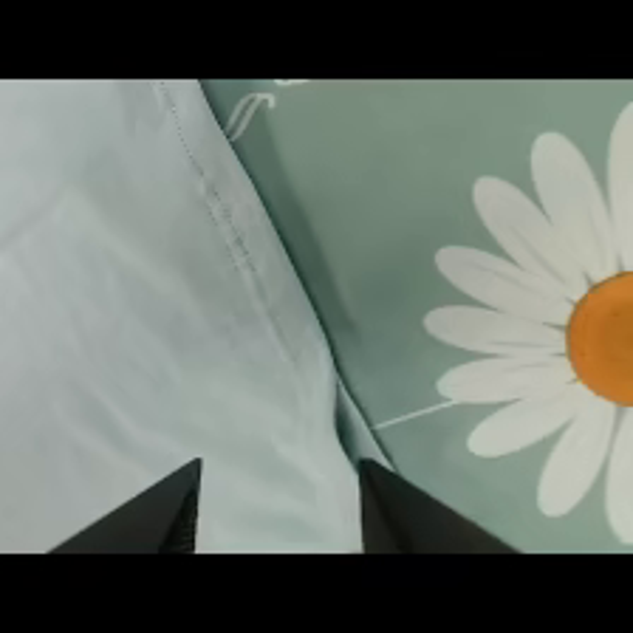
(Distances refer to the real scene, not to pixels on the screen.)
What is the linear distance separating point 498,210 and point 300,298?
0.245ft

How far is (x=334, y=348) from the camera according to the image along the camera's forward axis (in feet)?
0.76

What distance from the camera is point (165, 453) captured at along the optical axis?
299 millimetres

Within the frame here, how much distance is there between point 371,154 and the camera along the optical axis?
201mm

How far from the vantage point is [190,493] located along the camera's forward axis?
17.2cm

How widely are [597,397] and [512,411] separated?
0.082 feet

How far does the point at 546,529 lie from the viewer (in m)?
0.21

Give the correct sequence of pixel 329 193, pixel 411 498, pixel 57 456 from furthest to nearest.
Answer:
pixel 57 456, pixel 329 193, pixel 411 498

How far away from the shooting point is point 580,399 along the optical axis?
190mm

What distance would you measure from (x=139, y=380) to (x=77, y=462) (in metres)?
0.08

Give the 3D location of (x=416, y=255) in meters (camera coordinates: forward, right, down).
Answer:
(0.203, 0.045, -0.030)

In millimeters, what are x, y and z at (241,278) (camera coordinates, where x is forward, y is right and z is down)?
(244, -12, -28)

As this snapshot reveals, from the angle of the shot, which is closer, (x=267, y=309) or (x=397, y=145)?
(x=397, y=145)

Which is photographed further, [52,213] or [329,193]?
[52,213]

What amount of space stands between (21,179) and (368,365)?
0.596ft

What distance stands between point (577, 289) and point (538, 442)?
0.05m

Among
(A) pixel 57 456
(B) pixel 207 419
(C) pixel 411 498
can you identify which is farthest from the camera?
(A) pixel 57 456

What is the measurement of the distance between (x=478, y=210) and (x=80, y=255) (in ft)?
0.58

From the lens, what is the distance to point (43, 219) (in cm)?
29.3

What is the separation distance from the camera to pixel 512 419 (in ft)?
0.67

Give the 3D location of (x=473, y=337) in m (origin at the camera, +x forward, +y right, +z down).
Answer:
(0.202, 0.062, -0.005)

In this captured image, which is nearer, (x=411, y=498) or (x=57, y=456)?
(x=411, y=498)

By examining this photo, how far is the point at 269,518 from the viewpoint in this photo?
0.28m
